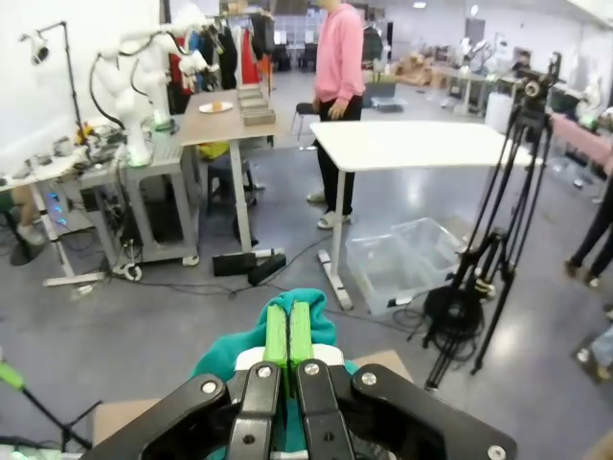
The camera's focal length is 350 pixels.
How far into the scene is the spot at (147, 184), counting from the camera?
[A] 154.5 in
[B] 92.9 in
[B] 92.9 in
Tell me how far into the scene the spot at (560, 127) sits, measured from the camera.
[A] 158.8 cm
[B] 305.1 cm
[B] 305.1 cm
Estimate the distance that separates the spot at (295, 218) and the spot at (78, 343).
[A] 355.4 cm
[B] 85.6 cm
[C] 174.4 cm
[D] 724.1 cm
[C] 174.4 cm
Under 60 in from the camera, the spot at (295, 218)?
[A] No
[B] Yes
[A] No
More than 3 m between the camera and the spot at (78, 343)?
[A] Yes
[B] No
[B] No
